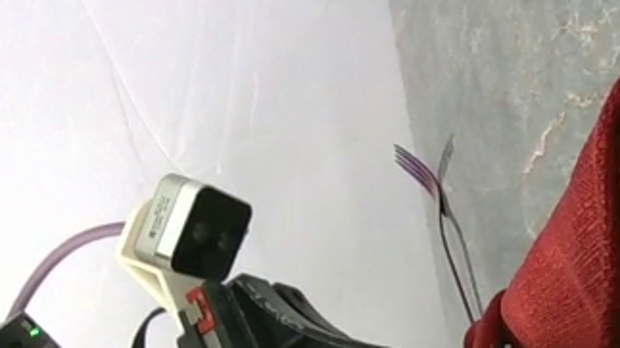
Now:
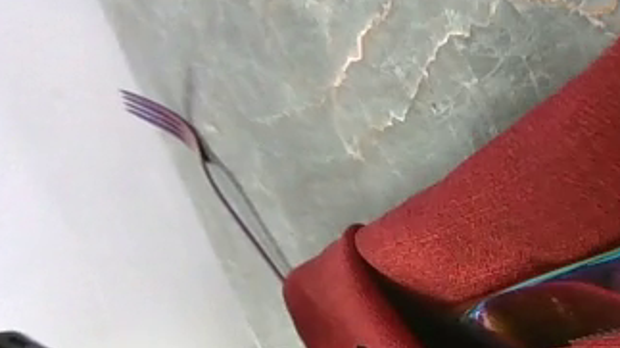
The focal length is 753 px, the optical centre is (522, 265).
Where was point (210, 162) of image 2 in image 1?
[446, 217]
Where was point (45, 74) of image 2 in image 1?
[350, 120]
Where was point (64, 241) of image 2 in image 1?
[329, 258]
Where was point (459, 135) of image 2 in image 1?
hidden
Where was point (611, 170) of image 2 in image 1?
moved
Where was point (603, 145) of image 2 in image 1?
moved
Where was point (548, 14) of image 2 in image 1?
out of view
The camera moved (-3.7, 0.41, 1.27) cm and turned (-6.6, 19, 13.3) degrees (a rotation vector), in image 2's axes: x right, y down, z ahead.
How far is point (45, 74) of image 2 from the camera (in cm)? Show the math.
Match in image 1: (350, 120)
Lens distortion: too large to triangulate
Depth by eye ≈ 50.1 cm
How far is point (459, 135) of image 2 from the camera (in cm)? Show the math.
Match in image 1: hidden, so can't triangulate
Depth by eye ≈ 18.9 cm
